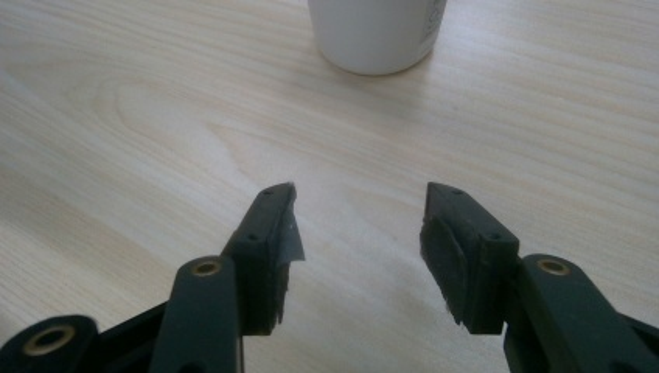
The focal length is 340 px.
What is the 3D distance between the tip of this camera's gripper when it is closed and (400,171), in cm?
5.6

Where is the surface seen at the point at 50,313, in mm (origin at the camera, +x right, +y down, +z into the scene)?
(-123, 56, 148)

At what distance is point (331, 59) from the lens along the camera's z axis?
18.9 centimetres

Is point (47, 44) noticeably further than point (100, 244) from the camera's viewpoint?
Yes

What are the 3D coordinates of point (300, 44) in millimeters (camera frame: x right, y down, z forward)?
(-17, -86, 204)

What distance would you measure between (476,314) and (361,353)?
69 millimetres

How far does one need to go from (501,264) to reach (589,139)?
5.10 inches

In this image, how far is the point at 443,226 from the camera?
88mm

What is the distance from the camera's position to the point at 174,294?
60mm

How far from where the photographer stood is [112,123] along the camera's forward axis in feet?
0.630

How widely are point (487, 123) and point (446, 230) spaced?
105mm

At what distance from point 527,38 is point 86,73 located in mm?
267

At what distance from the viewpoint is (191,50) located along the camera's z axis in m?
0.212

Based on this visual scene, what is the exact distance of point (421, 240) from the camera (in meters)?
0.108

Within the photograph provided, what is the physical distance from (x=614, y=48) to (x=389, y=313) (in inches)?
7.27

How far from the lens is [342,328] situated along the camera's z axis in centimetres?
13.4

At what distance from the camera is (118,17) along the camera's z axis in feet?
0.766

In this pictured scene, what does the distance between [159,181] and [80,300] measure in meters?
0.063

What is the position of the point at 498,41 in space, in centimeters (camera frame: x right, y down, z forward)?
(9.6, -8.2, 19.0)

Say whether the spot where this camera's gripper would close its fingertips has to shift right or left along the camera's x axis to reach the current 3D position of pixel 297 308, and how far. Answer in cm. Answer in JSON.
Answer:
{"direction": "left", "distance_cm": 2.2}

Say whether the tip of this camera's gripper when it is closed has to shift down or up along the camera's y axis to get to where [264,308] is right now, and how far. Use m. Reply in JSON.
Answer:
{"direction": "down", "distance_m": 0.020}

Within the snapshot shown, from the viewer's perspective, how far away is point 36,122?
198 mm

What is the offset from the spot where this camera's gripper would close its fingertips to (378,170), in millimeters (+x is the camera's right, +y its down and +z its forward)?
(15, -14, 50)

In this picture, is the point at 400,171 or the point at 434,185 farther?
the point at 400,171

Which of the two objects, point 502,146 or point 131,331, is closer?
point 131,331

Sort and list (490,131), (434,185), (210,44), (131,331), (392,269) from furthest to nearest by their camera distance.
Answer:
(210,44), (490,131), (392,269), (434,185), (131,331)

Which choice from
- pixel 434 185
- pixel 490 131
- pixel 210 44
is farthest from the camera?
pixel 210 44
